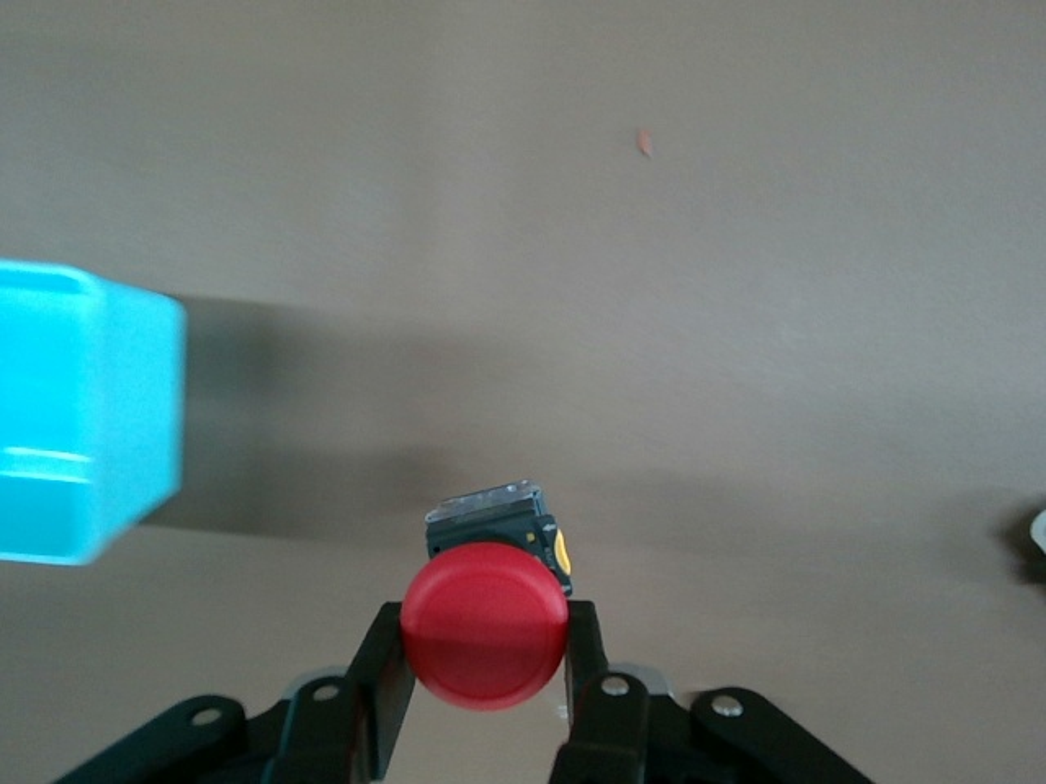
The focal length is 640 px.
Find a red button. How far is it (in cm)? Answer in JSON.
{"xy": [484, 608], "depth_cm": 14.0}
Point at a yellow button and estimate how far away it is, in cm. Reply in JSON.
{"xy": [561, 546], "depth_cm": 18.7}
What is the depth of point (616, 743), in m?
0.095
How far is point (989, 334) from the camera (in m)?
0.296
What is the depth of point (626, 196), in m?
0.286
